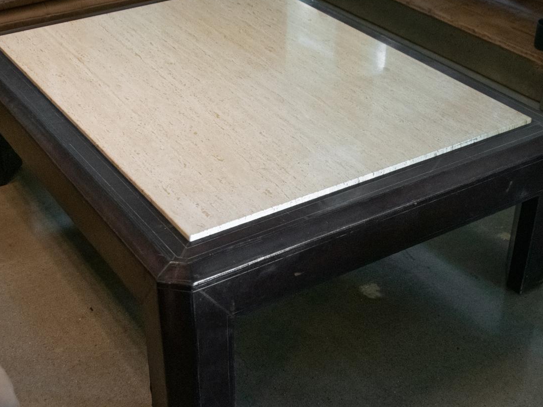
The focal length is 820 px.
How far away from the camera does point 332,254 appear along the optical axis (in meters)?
1.28

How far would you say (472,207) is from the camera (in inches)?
55.7

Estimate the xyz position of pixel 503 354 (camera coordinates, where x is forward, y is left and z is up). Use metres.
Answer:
(1.51, -0.43, -0.28)

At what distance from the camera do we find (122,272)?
1295mm

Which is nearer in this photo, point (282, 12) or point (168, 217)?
point (168, 217)

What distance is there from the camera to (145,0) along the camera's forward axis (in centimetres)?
257

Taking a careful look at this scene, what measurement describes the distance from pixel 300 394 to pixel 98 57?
85 centimetres

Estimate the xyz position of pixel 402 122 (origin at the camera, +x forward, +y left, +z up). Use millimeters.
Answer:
(1510, -242, 150)

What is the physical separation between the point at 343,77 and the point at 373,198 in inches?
17.4

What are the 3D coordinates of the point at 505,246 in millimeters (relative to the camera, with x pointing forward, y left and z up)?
(1799, -514, -94)

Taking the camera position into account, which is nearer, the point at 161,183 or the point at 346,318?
the point at 161,183

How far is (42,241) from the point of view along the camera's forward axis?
1.82 m

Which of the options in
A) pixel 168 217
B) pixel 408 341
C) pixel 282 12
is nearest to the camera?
pixel 168 217

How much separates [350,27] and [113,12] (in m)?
0.59

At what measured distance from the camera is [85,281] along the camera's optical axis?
1.69 metres

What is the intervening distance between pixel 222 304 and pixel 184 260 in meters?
0.09

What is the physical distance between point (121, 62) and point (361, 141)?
1.96ft

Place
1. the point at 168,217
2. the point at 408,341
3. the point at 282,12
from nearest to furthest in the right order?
the point at 168,217, the point at 408,341, the point at 282,12

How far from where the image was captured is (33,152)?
156 centimetres

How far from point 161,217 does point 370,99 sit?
0.54 m

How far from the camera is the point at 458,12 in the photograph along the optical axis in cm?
264

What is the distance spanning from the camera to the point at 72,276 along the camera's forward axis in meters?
1.71
